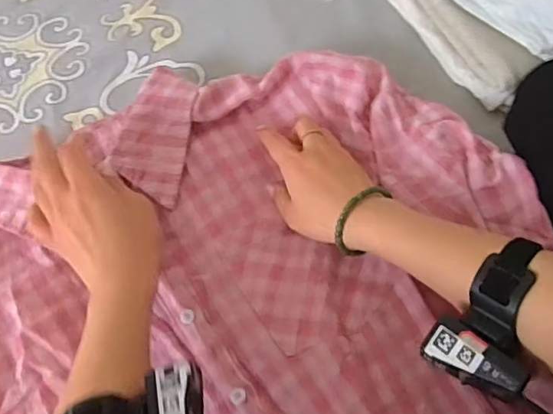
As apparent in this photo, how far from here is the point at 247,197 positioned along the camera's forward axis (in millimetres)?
537

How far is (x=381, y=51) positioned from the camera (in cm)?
56.5

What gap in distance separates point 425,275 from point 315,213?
10.7cm

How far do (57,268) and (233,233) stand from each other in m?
0.152

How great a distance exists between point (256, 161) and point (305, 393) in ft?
0.719

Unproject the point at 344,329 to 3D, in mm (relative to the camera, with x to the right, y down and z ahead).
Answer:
(61, 103, 469)

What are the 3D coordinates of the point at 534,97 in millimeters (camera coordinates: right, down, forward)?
(265, -112, 525)

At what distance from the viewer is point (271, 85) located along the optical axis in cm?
54.8

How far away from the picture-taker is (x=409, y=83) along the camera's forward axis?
1.818 ft

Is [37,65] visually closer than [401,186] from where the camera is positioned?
No

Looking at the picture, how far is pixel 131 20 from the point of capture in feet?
2.088

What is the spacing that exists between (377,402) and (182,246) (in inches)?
8.78

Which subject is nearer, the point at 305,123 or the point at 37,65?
the point at 305,123

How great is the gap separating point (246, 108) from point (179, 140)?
73mm

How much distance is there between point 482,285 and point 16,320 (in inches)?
14.90

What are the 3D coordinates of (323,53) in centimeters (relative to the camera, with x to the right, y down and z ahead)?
(4.9, -15.0, 53.3)

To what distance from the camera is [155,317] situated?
513 millimetres

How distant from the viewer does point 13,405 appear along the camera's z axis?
0.479 metres

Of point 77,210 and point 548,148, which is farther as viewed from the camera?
point 548,148

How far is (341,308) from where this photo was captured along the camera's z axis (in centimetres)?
47.7

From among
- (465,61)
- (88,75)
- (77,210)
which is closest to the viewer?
(77,210)

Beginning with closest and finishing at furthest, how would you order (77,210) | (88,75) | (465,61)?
(77,210)
(465,61)
(88,75)

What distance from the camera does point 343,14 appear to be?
0.585 metres
